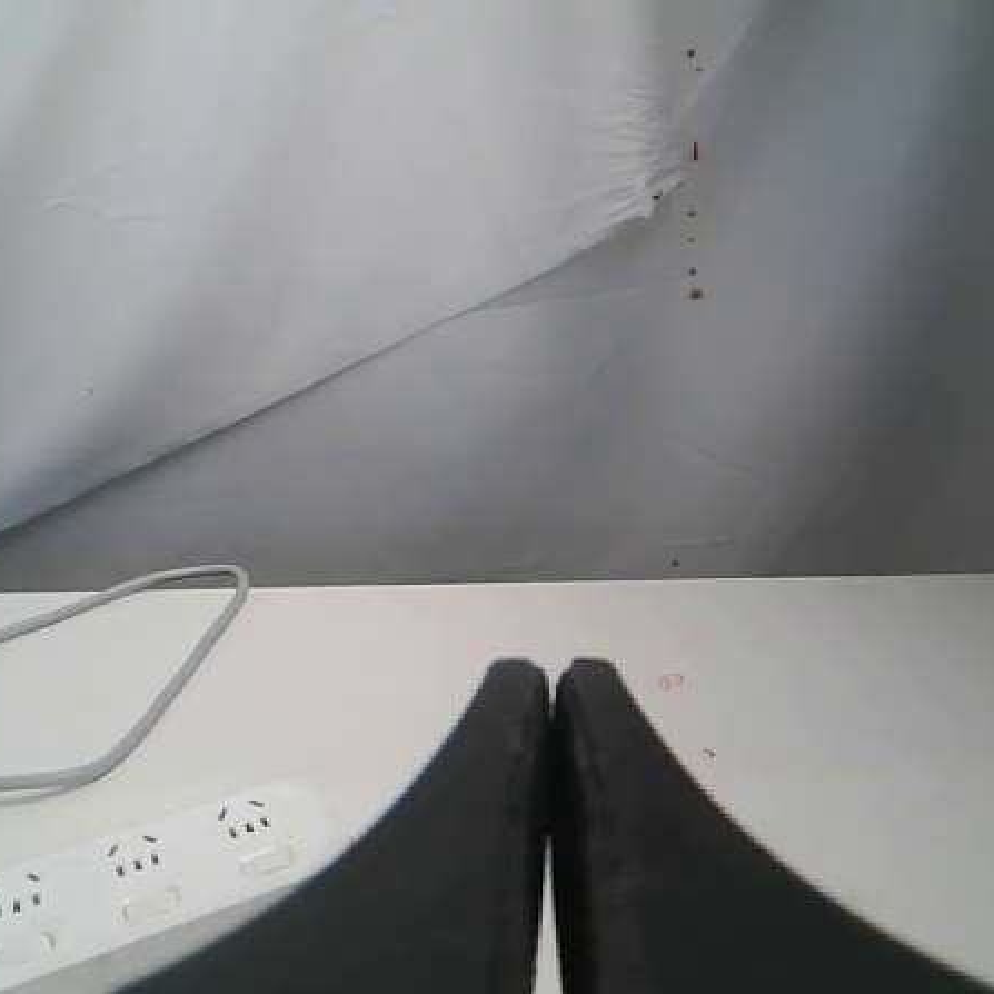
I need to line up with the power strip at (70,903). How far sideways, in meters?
Left by 0.165 meters
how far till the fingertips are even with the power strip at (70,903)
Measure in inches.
About 8.6 inches
